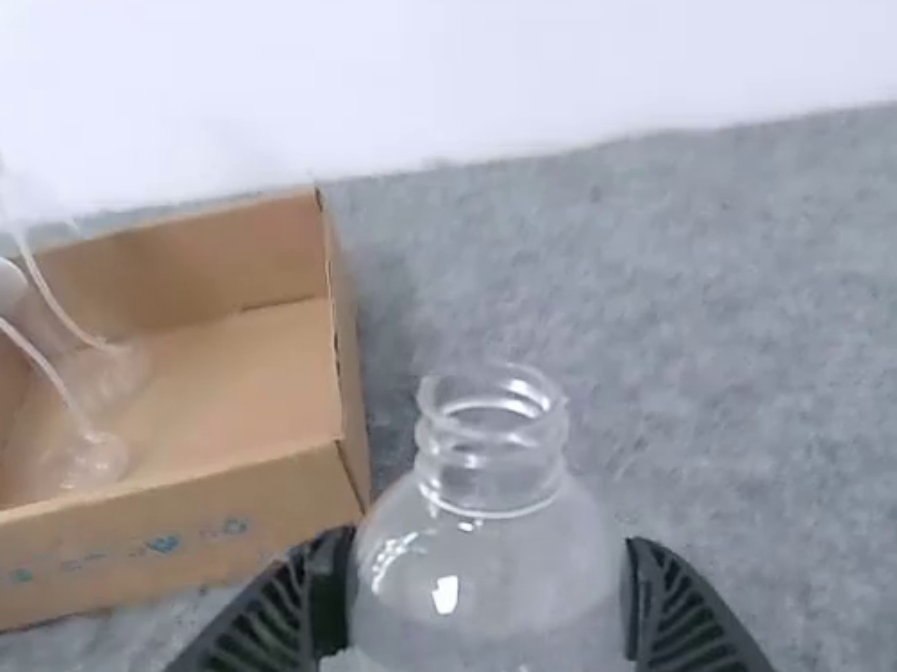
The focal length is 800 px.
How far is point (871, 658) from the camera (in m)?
0.230
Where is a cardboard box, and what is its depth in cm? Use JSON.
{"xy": [245, 435], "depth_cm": 32.5}
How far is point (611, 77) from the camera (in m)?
0.437
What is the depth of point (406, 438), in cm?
31.5
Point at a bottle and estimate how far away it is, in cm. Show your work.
Location: (488, 626)
Opposite edges: (351, 598), (620, 598)
Apparent size = 620 - 351 = 269 px
Actual size ≈ 4.0 cm
Depth = focal length * actual size / apparent size = 800 * 4.0 / 269 = 11.9 cm
